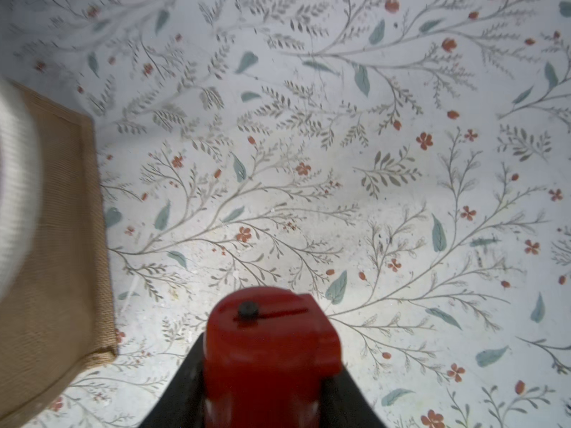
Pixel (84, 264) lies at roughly 8.7 inches from the camera.
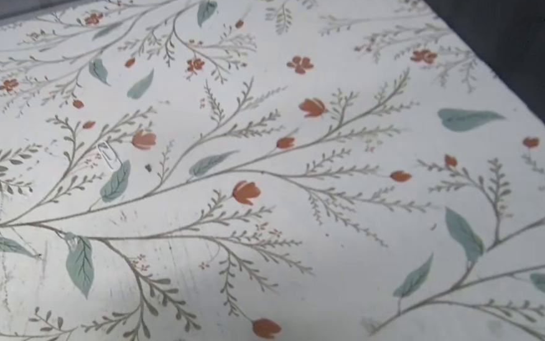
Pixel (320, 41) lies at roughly 12.9 inches from the camera.
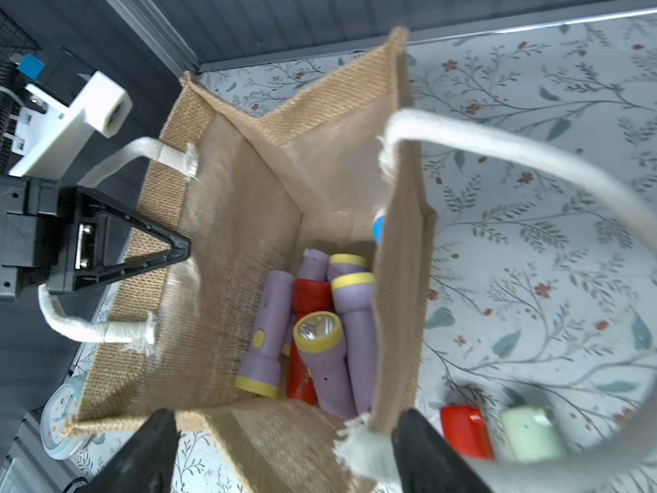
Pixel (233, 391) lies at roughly 12.1 inches from the camera.
